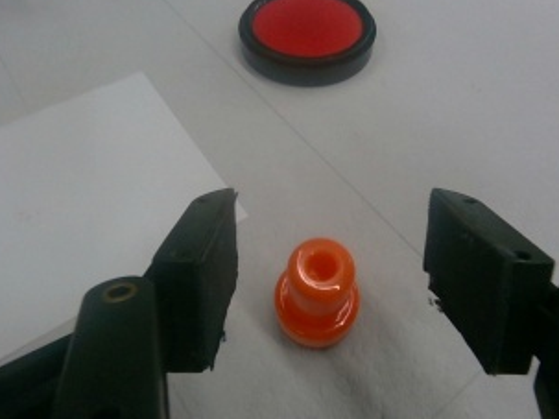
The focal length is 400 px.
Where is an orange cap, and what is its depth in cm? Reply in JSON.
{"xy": [318, 294], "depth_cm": 10.1}
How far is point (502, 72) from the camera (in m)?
0.20
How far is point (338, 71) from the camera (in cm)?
18.7
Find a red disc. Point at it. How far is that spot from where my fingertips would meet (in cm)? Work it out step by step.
Where the fingertips would meet: at (328, 220), depth: about 11.2 cm
Red disc: at (307, 23), depth: about 20.3 cm
Forward = object depth - fingertip depth = 20.3 - 11.2 = 9.1 cm
Right of the fingertips: about -0.3 cm
Down from the fingertips: about -9.5 cm
Total distance = sqrt(forward^2 + right^2 + down^2) = sqrt(9.1^2 + (-0.3)^2 + (-9.5)^2) = 13.2 cm
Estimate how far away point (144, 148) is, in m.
0.17
